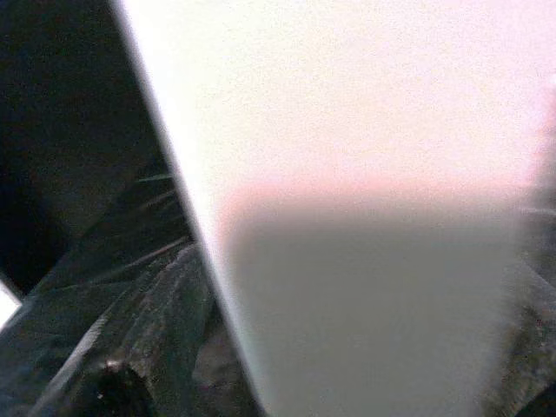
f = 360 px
Query: If I'm looking through this camera, how far away is the spot at pixel (146, 323)?
Result: 0.064 meters
Query: Find the distance between the spot at pixel (536, 314) and the camera.
Result: 0.061 meters
Query: what's the real distance the spot at pixel (142, 314) to the spot at pixel (536, 314)
Result: 0.070 meters
Query: Find the depth of the spot at pixel (103, 317).
Result: 0.067 meters
Query: Estimate the true distance between the spot at pixel (97, 374) and the spot at pixel (161, 367).
Result: 0.013 meters
Query: What's the camera depth reading for the spot at pixel (97, 374)?
Result: 0.057 meters
